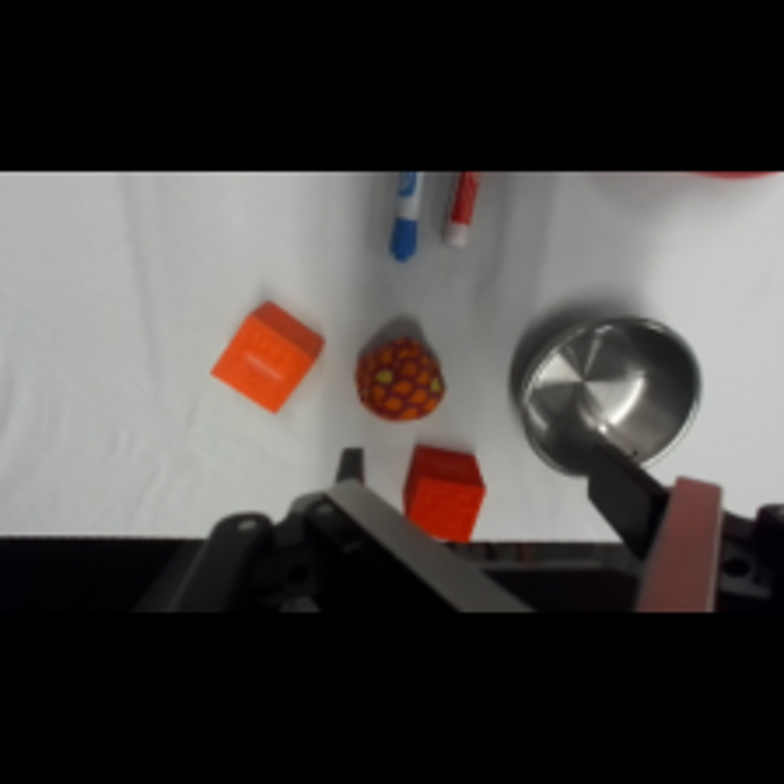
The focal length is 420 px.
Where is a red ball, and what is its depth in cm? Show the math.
Pixel: (400, 376)
Opposite edges: (359, 398), (434, 361)
Size in the image = √((434 − 359)² + (398 − 361)²) = 84 px
Real size ≈ 6.4 cm
Distance from the camera = focal length × real size / size in the image = 420 × 6.4 / 84 = 32.0 cm
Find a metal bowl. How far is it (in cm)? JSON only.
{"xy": [603, 390], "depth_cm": 36.6}
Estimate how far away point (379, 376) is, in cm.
31.5
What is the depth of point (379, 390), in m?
0.317
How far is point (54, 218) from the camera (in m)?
0.314
